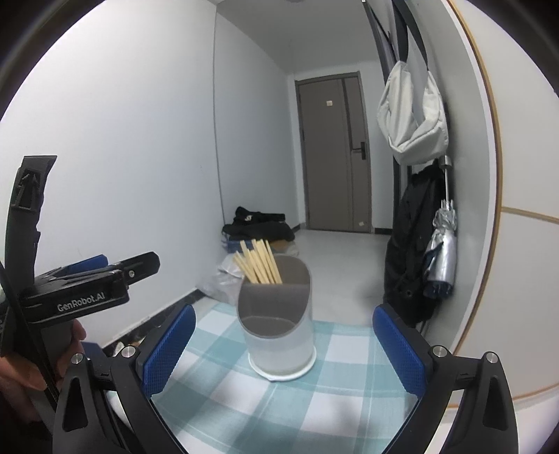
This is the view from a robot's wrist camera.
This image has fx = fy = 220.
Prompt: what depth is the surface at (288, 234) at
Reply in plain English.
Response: Looks like 171 centimetres.

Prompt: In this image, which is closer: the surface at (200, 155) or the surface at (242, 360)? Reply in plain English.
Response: Pretty sure it's the surface at (242, 360).

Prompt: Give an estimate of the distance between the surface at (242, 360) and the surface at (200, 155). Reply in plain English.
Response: About 129 centimetres, straight-line.

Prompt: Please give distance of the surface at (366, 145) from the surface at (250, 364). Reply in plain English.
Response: It comes to 250 centimetres.

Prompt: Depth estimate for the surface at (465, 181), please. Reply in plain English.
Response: It's 33 centimetres away.

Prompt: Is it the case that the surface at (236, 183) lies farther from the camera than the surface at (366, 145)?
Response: no

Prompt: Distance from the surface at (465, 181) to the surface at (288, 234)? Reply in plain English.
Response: That's roughly 143 centimetres.

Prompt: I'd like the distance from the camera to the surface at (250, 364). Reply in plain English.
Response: Close to 33 centimetres.

